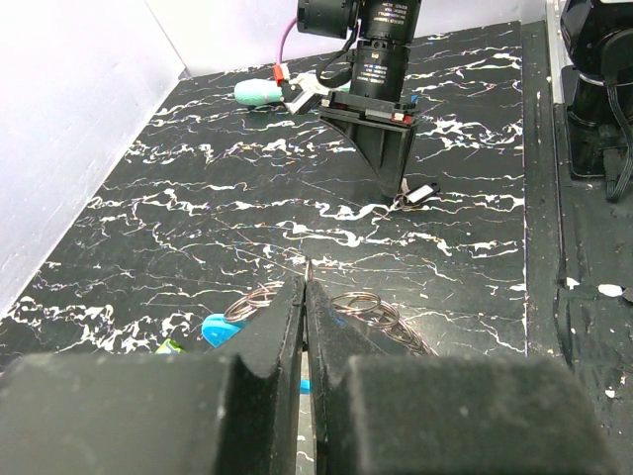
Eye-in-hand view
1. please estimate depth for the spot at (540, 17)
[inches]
It's about 24.4 inches away.
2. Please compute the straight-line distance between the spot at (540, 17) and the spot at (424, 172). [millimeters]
It's about 385 millimeters.
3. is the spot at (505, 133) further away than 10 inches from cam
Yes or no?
yes
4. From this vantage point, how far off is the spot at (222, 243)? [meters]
0.526 meters, roughly.
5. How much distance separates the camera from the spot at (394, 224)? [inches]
That's 17.8 inches.
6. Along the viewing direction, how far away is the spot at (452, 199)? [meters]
The camera is 0.445 meters from the spot at (452, 199).
